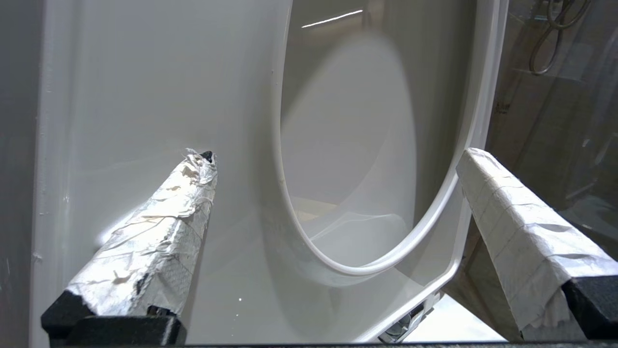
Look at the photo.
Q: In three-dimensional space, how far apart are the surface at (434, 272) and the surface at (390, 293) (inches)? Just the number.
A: 2.8
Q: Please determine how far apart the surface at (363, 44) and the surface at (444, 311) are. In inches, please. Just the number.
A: 11.4
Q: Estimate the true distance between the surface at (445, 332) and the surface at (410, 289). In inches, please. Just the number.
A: 3.0
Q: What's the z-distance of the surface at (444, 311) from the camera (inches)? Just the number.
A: 13.3
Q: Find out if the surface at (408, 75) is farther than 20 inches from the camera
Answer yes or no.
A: no
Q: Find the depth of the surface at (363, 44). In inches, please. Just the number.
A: 8.0
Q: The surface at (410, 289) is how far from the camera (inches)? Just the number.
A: 11.2
